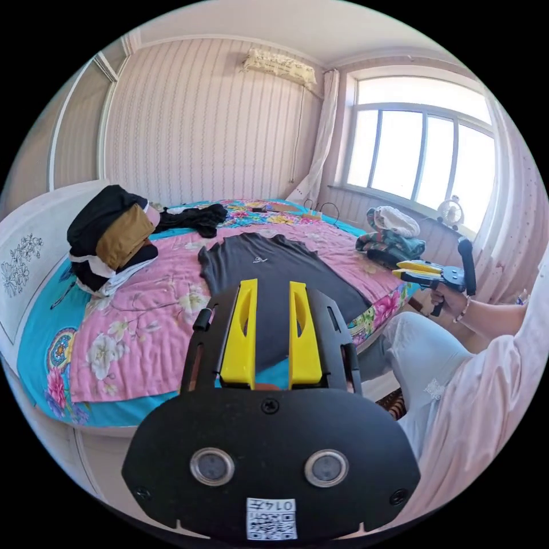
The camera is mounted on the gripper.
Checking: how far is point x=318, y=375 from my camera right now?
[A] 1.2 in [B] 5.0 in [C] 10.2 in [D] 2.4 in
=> D
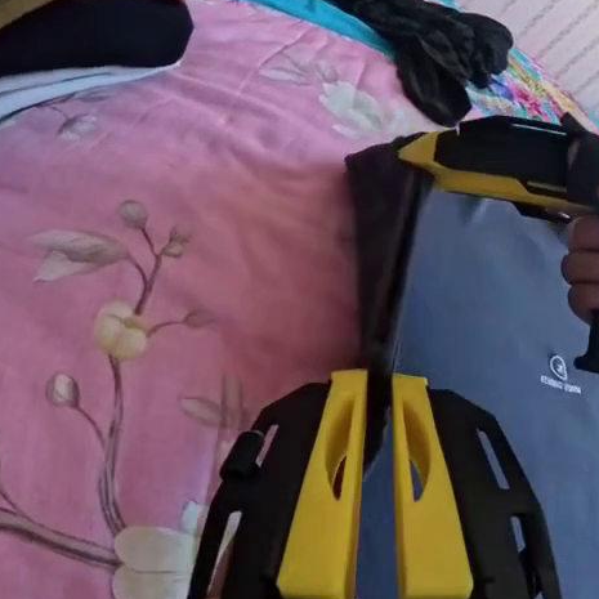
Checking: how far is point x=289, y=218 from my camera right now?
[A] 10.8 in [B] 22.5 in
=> A
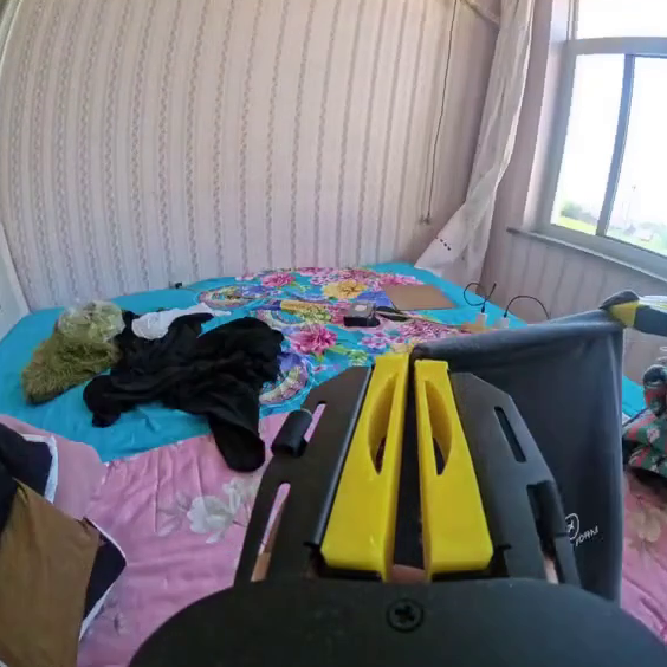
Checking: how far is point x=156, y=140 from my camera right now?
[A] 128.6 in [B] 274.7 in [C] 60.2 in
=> C
